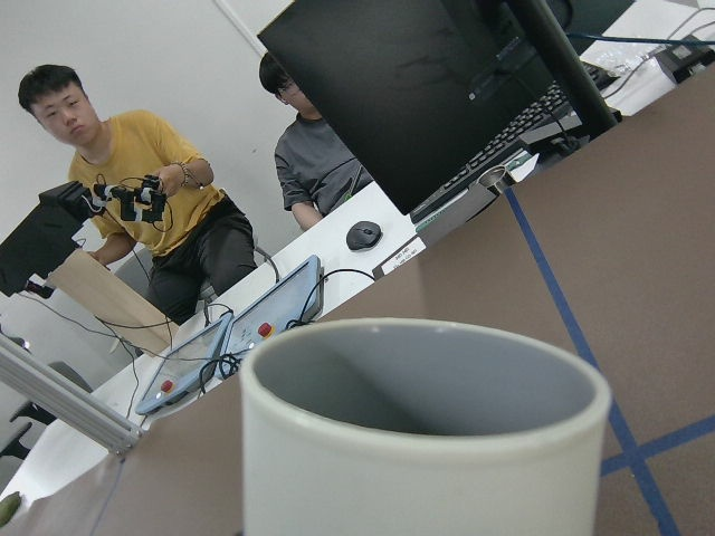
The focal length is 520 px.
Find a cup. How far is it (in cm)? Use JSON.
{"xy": [406, 418], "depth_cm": 15.9}
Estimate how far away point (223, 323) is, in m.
1.33
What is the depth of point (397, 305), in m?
0.67
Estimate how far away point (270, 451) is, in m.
0.10
